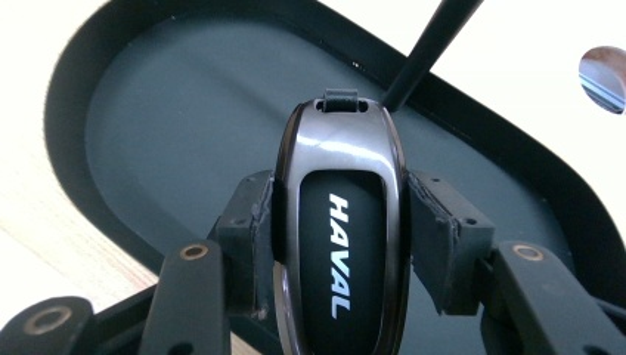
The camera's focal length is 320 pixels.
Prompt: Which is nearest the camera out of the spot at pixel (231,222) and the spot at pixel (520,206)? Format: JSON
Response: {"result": "spot at pixel (231,222)"}

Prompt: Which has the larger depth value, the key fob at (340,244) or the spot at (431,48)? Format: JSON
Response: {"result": "spot at (431,48)"}

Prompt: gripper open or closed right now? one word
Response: closed

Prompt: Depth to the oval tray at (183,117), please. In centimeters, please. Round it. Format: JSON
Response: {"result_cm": 18}

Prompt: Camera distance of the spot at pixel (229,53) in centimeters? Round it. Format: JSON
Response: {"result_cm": 19}

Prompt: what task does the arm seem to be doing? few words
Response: picking or placing a key fob at a tray

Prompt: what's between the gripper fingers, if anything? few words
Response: black and silver HAVAL key fob

